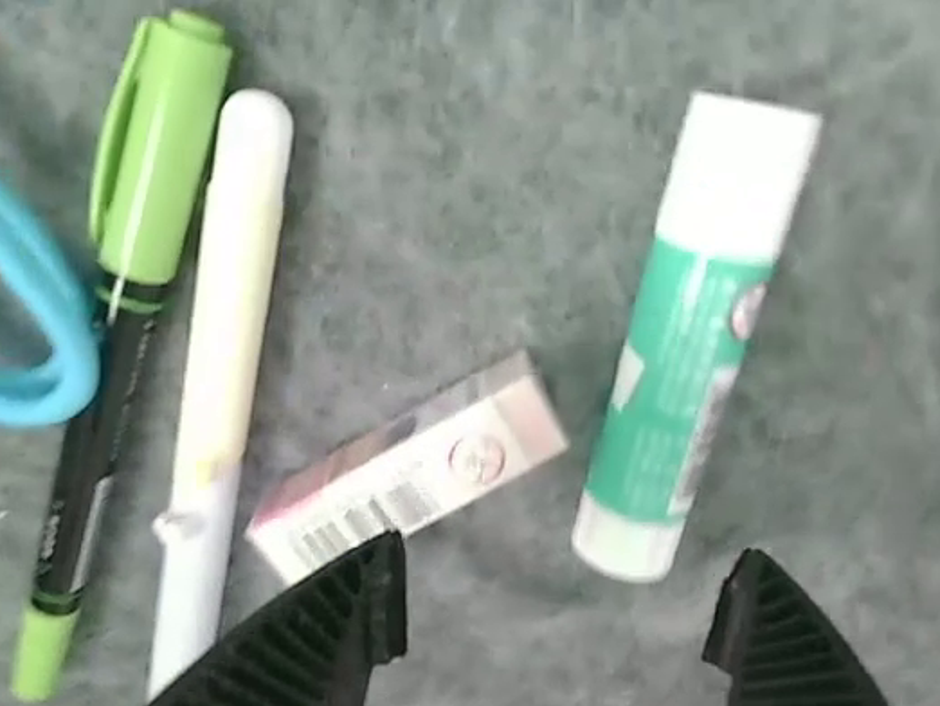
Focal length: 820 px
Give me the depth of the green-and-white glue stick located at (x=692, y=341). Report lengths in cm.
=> 14.1 cm
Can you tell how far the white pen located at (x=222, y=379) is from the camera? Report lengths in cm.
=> 14.9 cm
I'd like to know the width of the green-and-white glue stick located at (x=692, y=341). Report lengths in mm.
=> 21 mm
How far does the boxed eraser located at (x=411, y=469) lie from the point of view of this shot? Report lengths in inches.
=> 6.0 in
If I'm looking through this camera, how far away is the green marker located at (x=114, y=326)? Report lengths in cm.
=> 14.8 cm
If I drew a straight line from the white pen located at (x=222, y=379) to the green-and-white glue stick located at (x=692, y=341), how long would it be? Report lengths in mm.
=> 84 mm
